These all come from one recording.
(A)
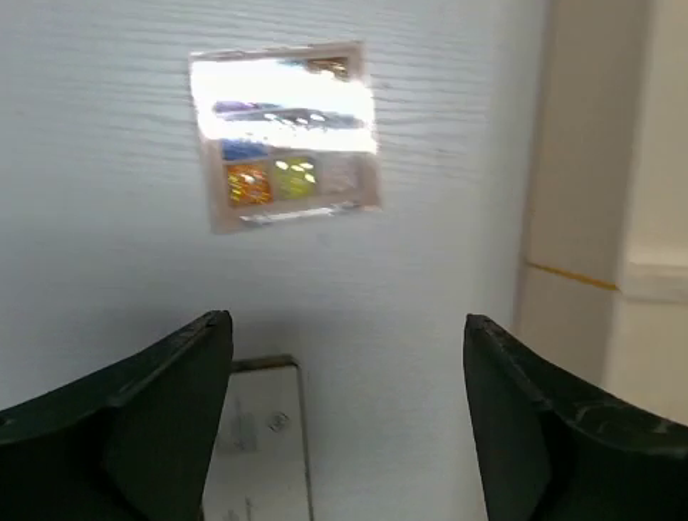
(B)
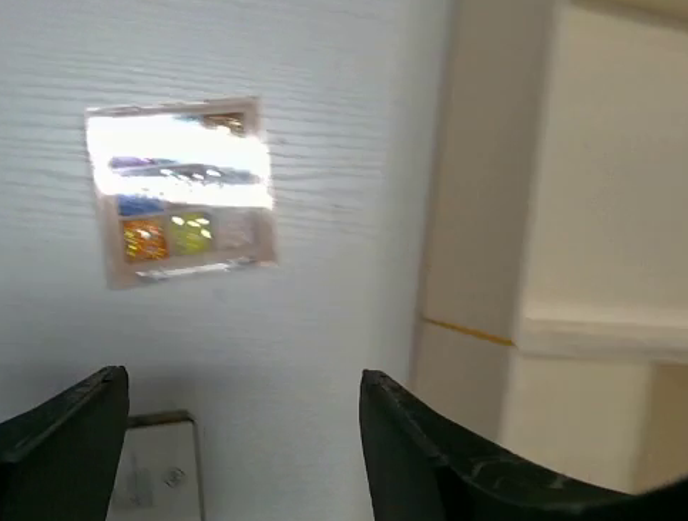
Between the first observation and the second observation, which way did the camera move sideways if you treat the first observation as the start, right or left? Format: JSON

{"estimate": "right"}

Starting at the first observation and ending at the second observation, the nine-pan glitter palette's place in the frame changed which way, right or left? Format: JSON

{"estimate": "left"}

